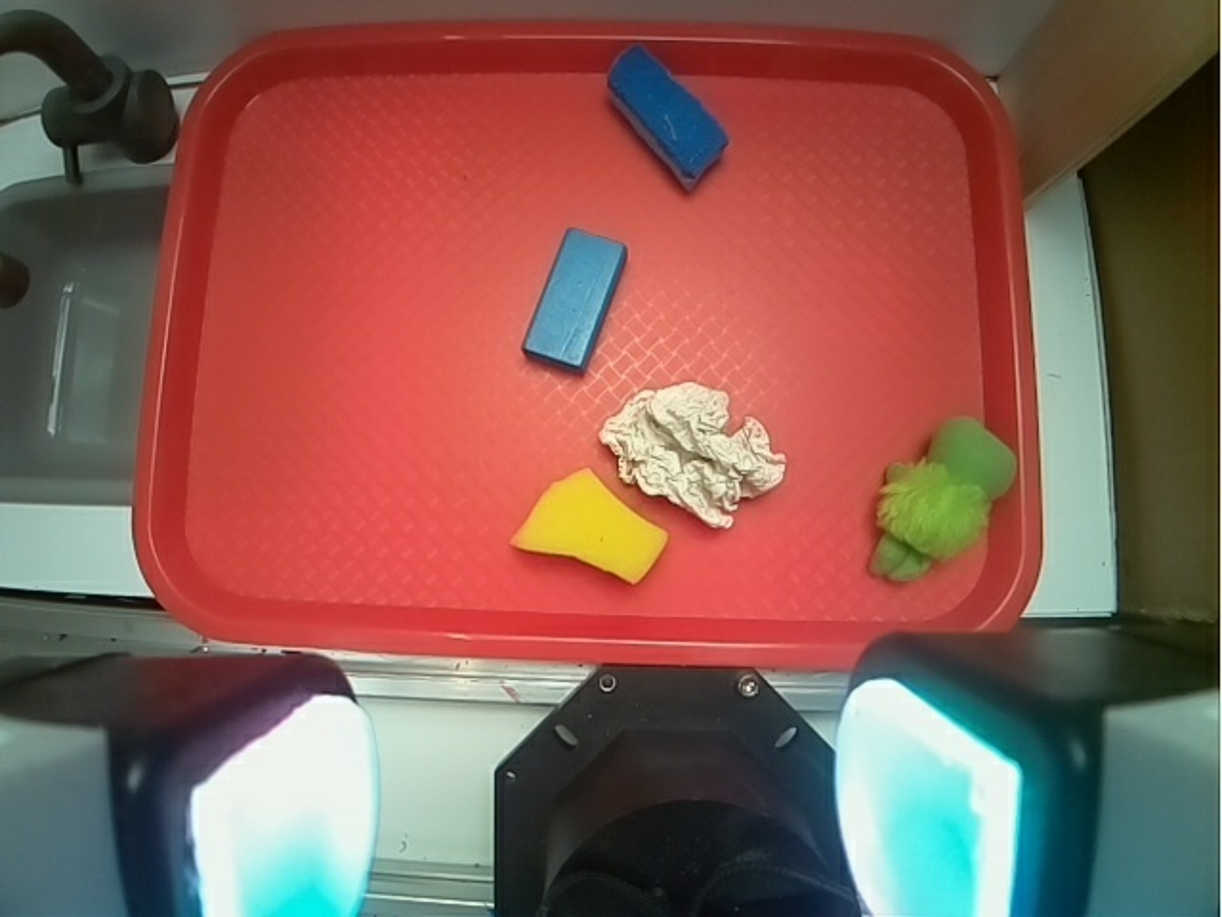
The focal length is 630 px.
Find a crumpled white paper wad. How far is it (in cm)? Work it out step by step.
Location: (694, 447)
Opposite edges: (649, 495), (728, 415)
Span in pixels = √((728 - 649)² + (495 - 415)²) = 112 px
Physical span ≈ 4.6 cm
Distance = focal length · physical span / span in pixels = 630 · 4.6 / 112 = 25.9 cm
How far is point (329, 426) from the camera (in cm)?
29.3
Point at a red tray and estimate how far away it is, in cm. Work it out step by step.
Location: (384, 480)
Opposite edges: (152, 331), (1032, 354)
Span in pixels = √((1032 - 152)² + (354 - 331)²) = 880 px
Physical span ≈ 40.7 cm
Distance = focal length · physical span / span in pixels = 630 · 40.7 / 880 = 29.1 cm
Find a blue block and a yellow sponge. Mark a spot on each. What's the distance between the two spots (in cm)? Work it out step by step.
Blue block: at (575, 295), depth ≈ 28.2 cm
Yellow sponge: at (590, 530), depth ≈ 25.7 cm
Offset across the image ≈ 10.3 cm
Depth offset = 28.2 - 25.7 = 2.5 cm
Distance = √(offset across the image² + depth offset²) = √(10.3² + 2.5²) = 10.6 cm
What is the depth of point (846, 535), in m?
0.28
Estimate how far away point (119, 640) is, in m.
0.29
